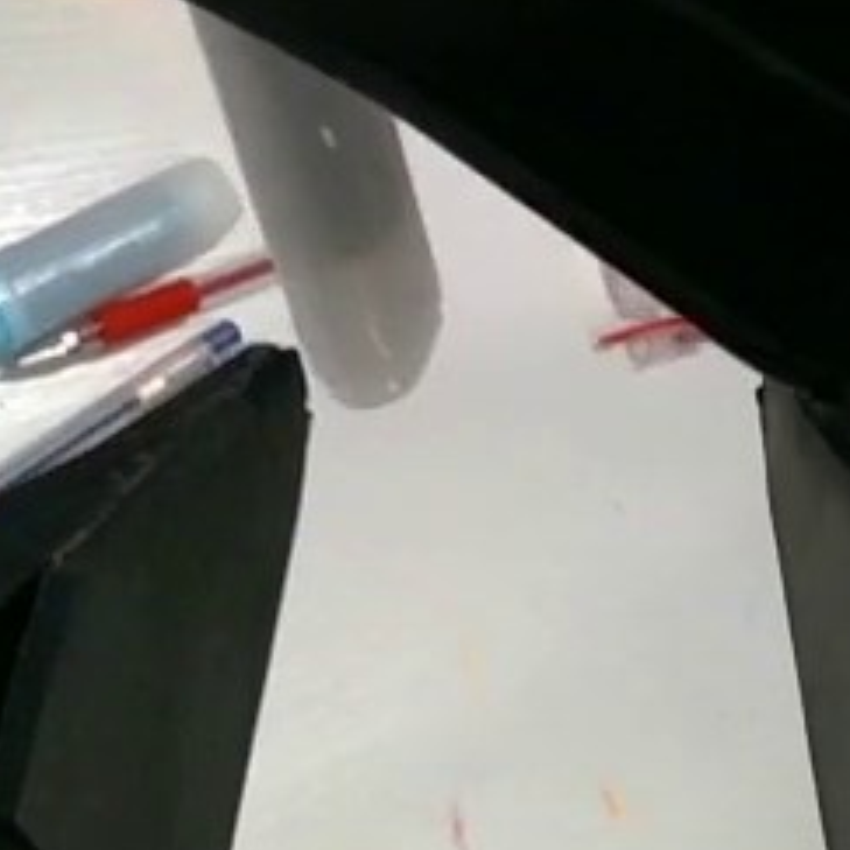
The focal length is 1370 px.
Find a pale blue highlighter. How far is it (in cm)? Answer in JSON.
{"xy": [15, 299], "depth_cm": 33.0}
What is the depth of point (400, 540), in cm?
38.6
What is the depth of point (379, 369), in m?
0.15
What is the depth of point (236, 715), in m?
0.12
